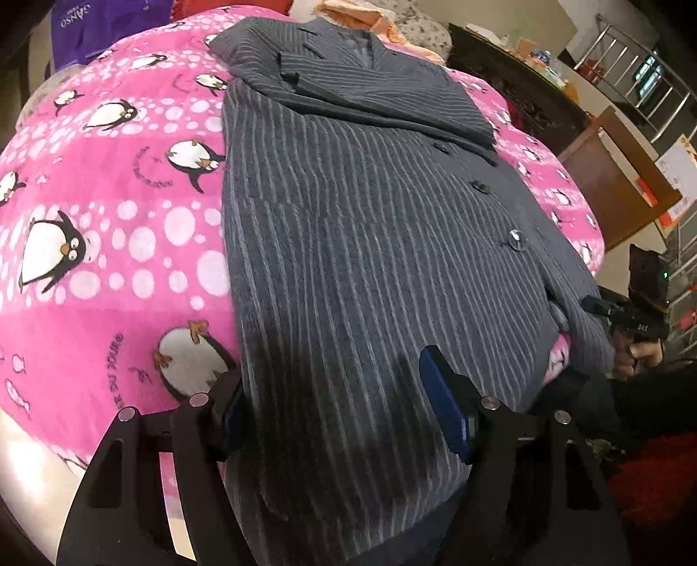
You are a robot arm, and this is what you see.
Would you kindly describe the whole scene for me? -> A dark grey pinstriped garment with buttons lies on a bright pink cloth printed with penguins and pale dots. Black gripper jaws reach in from the bottom edge, and a hand holding a black device is visible on the right. Behind are a wooden chair, a dark piece of furniture with items on top, and a metal railing.
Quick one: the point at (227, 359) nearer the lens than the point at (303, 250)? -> Yes
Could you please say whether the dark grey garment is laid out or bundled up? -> It is laid out mostly flat, with one sleeve folded across the upper part.
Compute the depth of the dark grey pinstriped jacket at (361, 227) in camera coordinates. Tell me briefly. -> It's roughly 162 mm from the lens.
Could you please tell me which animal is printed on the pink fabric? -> Penguins
